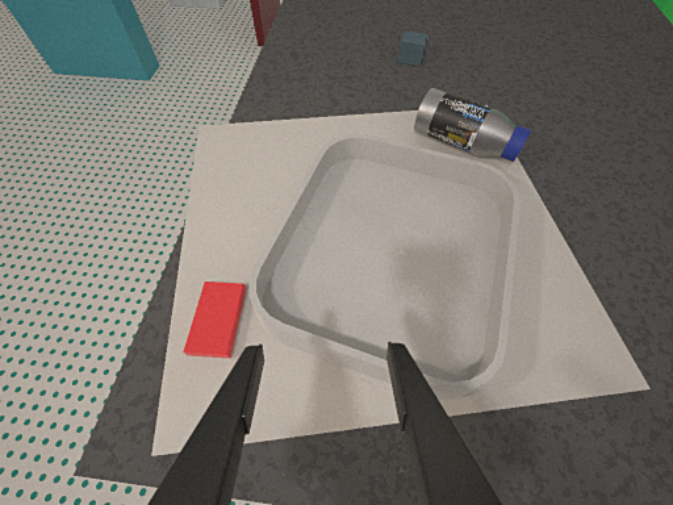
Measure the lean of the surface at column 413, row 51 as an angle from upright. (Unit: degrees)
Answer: Around 0 degrees.
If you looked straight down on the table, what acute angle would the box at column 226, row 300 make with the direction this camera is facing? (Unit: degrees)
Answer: Around 3 degrees.
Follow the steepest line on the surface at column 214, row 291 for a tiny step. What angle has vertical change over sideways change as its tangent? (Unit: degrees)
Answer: Around 0 degrees.
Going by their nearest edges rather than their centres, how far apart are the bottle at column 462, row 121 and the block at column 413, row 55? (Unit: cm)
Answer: Around 9.9 cm.
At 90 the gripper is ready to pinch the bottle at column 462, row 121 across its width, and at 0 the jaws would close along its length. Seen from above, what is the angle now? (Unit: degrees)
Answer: Around 34 degrees.
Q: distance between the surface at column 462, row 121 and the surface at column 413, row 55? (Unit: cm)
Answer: Around 15.9 cm.
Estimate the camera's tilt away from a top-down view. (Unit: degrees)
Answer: Around 32 degrees.
